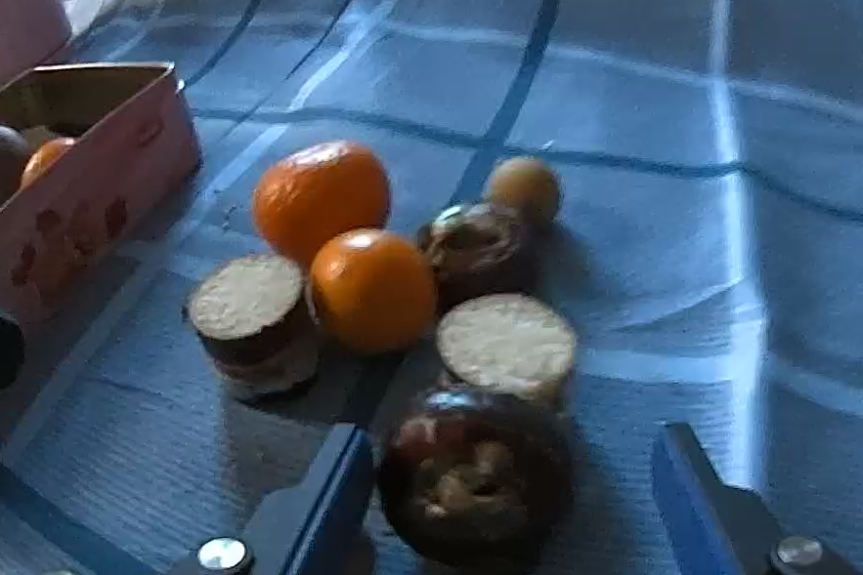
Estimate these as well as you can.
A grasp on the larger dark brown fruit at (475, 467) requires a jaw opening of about 0.04 m.
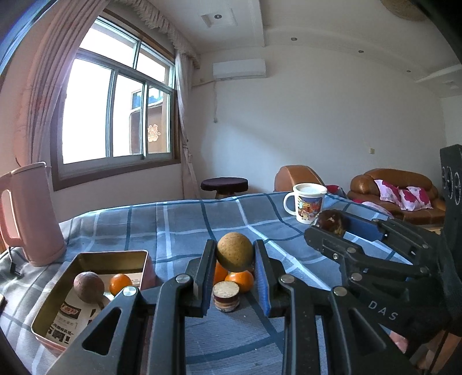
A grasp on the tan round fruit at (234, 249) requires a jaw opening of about 0.02 m.
